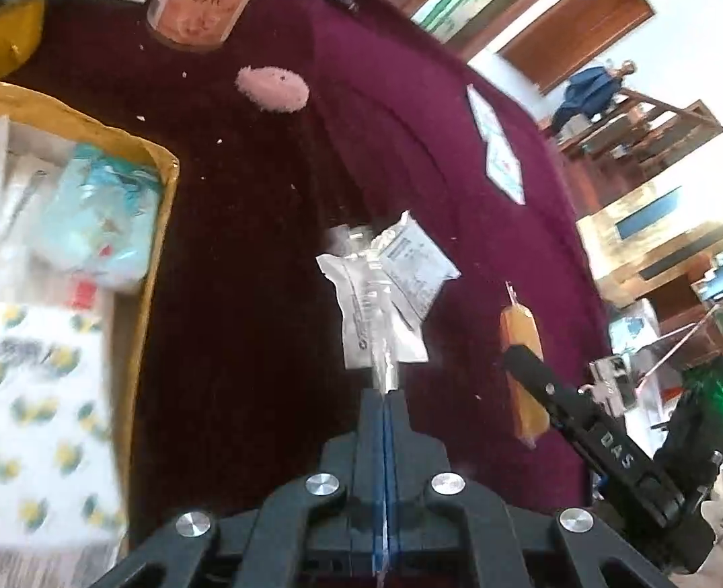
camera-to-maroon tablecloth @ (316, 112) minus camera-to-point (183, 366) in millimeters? 150 millimeters
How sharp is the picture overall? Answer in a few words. Somewhat soft and blurry
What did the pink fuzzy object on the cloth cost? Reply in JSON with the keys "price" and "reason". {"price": null, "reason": "The price can't be told from the photo."}
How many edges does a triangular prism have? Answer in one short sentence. A triangular prism has nine edges.
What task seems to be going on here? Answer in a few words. Picking up small packets, perhaps for boxing
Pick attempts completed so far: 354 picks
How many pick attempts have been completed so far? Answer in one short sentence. So far, 354 picks have been completed.
